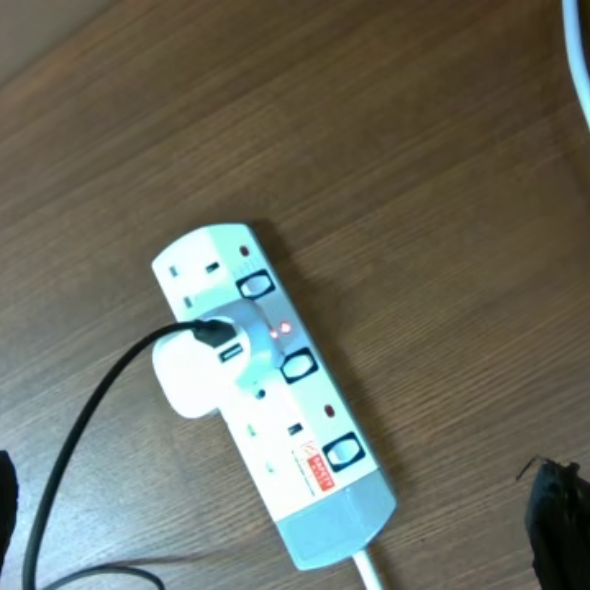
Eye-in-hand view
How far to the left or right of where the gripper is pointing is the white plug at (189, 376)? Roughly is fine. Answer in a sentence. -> Lining my fingers up with the white plug at (189, 376) takes a sideways move of 5 cm left.
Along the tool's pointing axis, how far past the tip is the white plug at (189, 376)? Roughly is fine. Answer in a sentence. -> In the gripper's forward direction, the gap from the tips to the white plug at (189, 376) measures 17 cm.
